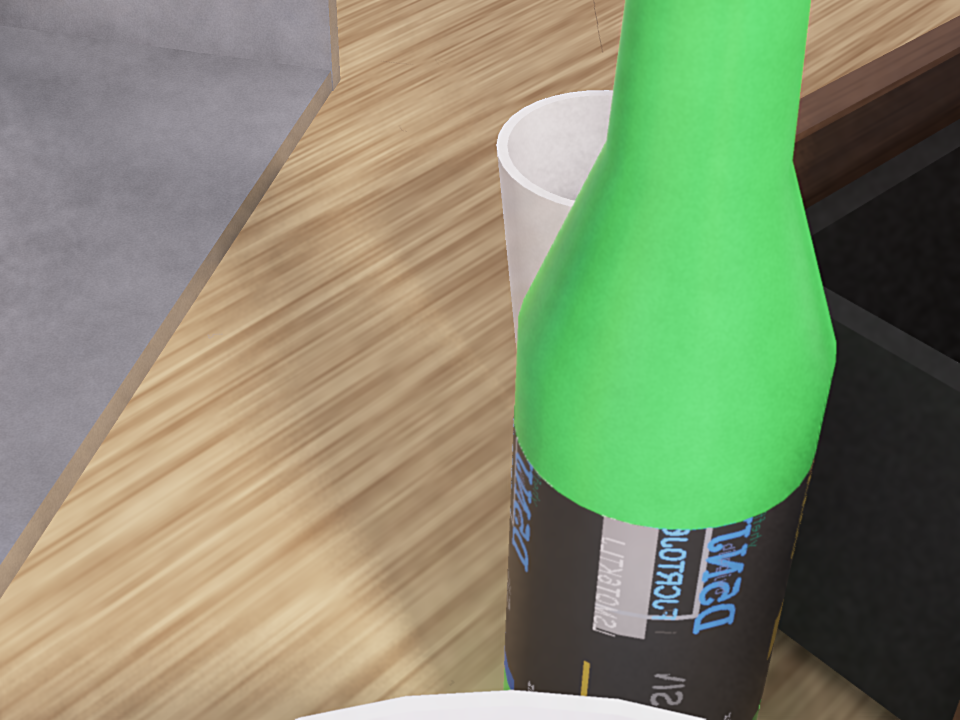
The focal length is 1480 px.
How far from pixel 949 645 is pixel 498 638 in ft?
0.39

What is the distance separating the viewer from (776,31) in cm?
22.6

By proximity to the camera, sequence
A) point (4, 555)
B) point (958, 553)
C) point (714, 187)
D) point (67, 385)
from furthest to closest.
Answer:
1. point (67, 385)
2. point (4, 555)
3. point (958, 553)
4. point (714, 187)

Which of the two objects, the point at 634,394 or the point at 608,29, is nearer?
the point at 634,394

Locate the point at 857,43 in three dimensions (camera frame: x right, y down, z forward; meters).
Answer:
(0.169, -0.142, 0.663)

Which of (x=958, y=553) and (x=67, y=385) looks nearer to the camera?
(x=958, y=553)

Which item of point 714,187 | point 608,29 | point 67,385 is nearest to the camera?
point 714,187

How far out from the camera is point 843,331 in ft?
1.07

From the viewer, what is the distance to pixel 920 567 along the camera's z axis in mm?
339

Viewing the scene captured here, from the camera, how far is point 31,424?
0.45 metres

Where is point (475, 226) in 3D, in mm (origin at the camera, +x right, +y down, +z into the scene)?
(-2, -49, 548)

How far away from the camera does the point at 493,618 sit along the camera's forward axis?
403 millimetres

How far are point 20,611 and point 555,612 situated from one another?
175 mm

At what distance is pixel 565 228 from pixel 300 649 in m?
0.17

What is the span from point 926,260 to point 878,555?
97mm

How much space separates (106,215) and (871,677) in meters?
0.31

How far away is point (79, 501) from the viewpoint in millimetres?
435

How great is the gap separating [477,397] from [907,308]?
0.451ft

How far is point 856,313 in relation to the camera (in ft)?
1.07

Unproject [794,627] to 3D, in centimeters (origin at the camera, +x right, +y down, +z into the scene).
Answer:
(8.2, 6.9, 38.4)

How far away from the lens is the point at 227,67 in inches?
24.31

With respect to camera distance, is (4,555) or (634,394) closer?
(634,394)

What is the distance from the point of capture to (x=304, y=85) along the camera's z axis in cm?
60.7
